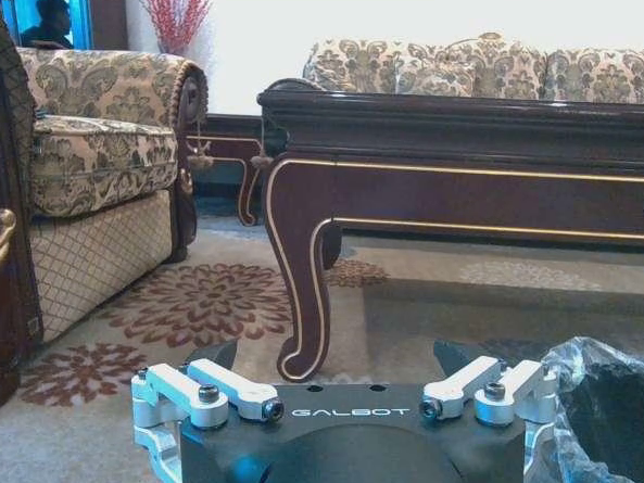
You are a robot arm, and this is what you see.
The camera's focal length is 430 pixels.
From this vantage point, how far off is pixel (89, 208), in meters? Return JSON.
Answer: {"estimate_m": 0.835}
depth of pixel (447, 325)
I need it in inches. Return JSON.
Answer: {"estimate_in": 42.3}
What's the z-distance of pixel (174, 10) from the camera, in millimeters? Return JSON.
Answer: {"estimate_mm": 2440}
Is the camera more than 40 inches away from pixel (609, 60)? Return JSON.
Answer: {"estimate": true}
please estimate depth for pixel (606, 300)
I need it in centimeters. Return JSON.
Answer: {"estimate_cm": 130.3}
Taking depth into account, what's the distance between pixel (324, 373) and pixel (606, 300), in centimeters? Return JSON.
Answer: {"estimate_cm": 98.6}
